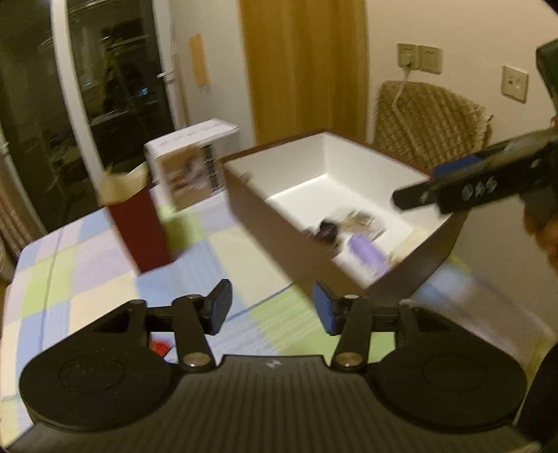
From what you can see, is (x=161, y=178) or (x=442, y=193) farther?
(x=161, y=178)

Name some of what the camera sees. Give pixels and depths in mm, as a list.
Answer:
- white cardboard box [192,163]: 497 mm
- dark red open carton [139,222]: 345 mm
- tabletop [87,279]: 383 mm

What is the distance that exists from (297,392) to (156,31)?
5.717 feet

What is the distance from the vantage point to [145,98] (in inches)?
56.16

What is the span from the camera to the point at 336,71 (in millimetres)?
758

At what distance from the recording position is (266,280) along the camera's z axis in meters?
0.370

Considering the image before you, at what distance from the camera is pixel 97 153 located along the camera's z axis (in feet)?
4.238

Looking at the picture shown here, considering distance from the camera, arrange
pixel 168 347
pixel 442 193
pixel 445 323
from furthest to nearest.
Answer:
pixel 168 347 → pixel 442 193 → pixel 445 323

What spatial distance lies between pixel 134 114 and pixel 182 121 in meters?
0.441

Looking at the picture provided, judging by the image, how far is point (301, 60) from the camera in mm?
672

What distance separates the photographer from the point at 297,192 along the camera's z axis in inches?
21.40

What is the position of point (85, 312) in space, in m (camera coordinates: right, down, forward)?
(-0.310, 0.148, 0.326)

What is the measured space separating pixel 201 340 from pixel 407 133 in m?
0.878

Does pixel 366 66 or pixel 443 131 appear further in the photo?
pixel 366 66

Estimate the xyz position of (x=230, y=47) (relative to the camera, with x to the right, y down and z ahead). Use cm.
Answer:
(-13.0, -51.6, 63.3)

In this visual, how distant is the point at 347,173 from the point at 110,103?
1586 mm

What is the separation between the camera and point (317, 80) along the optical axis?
737mm

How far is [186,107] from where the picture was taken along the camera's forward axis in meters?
1.264
